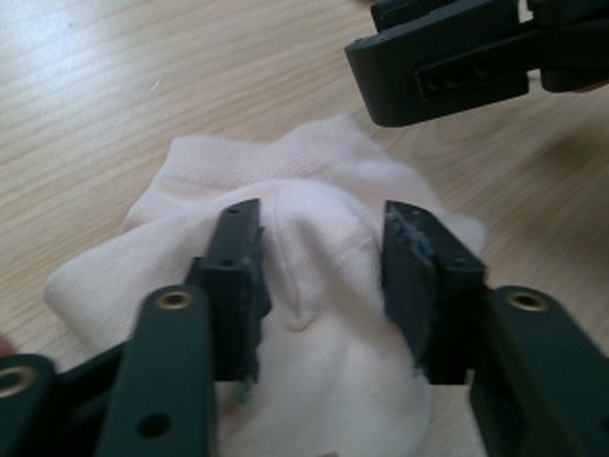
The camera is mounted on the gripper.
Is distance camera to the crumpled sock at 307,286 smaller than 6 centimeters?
no

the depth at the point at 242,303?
roughly 7.3 centimeters

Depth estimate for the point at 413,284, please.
roughly 8.2 centimeters

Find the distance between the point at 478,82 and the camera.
roughly 10.0 centimeters

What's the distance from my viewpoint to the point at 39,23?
roughly 15.5 centimeters

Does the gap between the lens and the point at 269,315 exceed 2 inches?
yes

